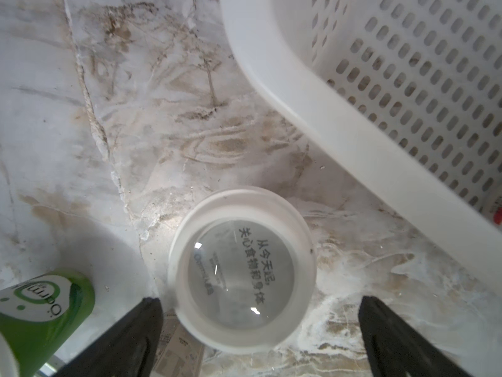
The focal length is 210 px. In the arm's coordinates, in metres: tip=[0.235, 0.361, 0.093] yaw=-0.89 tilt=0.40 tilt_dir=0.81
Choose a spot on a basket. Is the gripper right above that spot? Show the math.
Basket: pixel (357, 147)
Where the gripper would land: (264, 301)
Offset right in the image ≈ 0.028 m
Offset up in the image ≈ 0.063 m
Image right, in the arm's axes = (cos(yaw), sin(yaw)) = (cos(-0.89), sin(-0.89)) = (0.629, -0.777)
Image up, in the arm's axes = (-sin(yaw), cos(yaw)) = (0.777, 0.629)
Move = offset right * image right + offset up * image up = 0.028 * (0.629, -0.777) + 0.063 * (0.777, 0.629) = (0.067, 0.018) m
Goal = tip + move = (0.235, 0.361) + (0.067, 0.018) = (0.302, 0.379) m
Distance to move = sqrt(0.067^2 + 0.018^2) = 0.069 m
Lined up (within 0.02 m)? 0.069 >= 0.02, so no
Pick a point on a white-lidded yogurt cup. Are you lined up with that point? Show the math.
White-lidded yogurt cup: pixel (242, 270)
Where the gripper would land: (264, 301)
Offset right in the image ≈ -0.011 m
Offset up in the image ≈ 0.012 m
Image right, in the arm's axes = (cos(yaw), sin(yaw)) = (cos(-0.89), sin(-0.89)) = (0.629, -0.777)
Image up, in the arm's axes = (-sin(yaw), cos(yaw)) = (0.777, 0.629)
Move = offset right * image right + offset up * image up = -0.011 * (0.629, -0.777) + 0.012 * (0.777, 0.629) = (0.002, 0.016) m
Goal = tip + move = (0.235, 0.361) + (0.002, 0.016) = (0.237, 0.377) m
Distance to move = sqrt(0.002^2 + 0.016^2) = 0.016 m
Lined up (within 0.02 m)? 0.016 < 0.02, so yes
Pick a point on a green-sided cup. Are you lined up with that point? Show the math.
Green-sided cup: pixel (33, 309)
Where the gripper would land: (264, 301)
Offset right in the image ≈ -0.148 m
Offset up in the image ≈ -0.025 m
Image right, in the arm's axes = (cos(yaw), sin(yaw)) = (cos(-0.89), sin(-0.89)) = (0.629, -0.777)
Image up, in the arm's axes = (-sin(yaw), cos(yaw)) = (0.777, 0.629)
Move = offset right * image right + offset up * image up = -0.148 * (0.629, -0.777) + (-0.025) * (0.777, 0.629) = (-0.113, 0.099) m
Goal = tip + move = (0.235, 0.361) + (-0.113, 0.099) = (0.122, 0.460) m
Distance to move = sqrt((-0.113)^2 + 0.099^2) = 0.150 m
Lined up (within 0.02 m)? 0.150 >= 0.02, so no
